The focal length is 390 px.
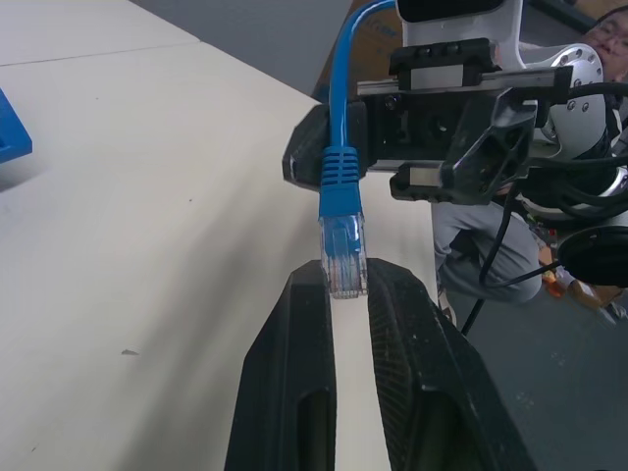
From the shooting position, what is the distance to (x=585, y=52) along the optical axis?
243 millimetres

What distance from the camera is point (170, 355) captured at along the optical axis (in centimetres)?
17.6

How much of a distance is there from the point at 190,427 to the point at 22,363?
69 mm

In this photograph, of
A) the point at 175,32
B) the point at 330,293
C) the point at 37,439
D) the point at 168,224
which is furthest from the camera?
the point at 175,32

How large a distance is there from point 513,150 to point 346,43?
0.233 ft

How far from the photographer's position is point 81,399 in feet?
0.48

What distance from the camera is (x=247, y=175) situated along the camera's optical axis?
12.93 inches

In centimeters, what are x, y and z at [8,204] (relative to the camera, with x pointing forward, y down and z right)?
(20.2, -1.7, -16.2)

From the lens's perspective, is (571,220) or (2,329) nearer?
(2,329)

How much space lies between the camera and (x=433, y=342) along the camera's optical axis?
6.5 cm

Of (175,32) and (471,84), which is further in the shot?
(175,32)

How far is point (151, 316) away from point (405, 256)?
0.23 metres

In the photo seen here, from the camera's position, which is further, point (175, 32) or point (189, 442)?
point (175, 32)

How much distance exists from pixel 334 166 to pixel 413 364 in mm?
62

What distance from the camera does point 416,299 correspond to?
74 millimetres

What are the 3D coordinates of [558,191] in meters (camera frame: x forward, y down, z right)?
(0.257, -0.031, 0.164)

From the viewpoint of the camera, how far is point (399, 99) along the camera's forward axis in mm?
168

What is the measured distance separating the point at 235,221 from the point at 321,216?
17.8cm

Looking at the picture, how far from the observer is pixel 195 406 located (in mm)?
164

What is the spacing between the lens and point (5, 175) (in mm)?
216

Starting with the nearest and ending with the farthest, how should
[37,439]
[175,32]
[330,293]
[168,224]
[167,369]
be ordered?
[330,293]
[37,439]
[167,369]
[168,224]
[175,32]

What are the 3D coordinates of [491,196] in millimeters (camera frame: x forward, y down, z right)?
(143, -15, 66)

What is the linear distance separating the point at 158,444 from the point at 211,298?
3.13 inches
